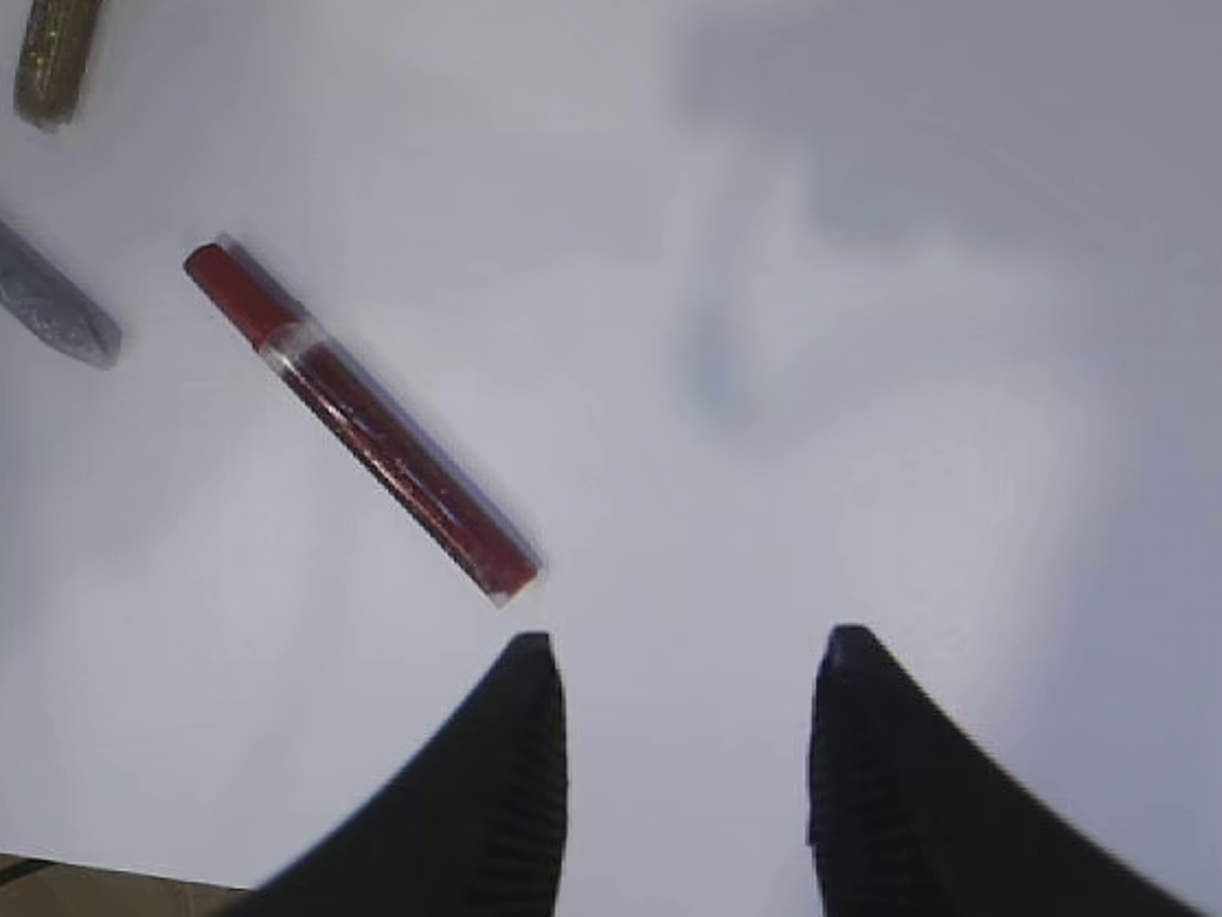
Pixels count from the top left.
Which is horizontally closer to the right edge of the image, the red glue at [363, 420] or the gold glue at [62, 25]?
=> The red glue
Would moving the gold glue at [62, 25] a bit to the right, as the camera sees it, bring it sideways closer to the red glue at [363, 420]?
=> Yes
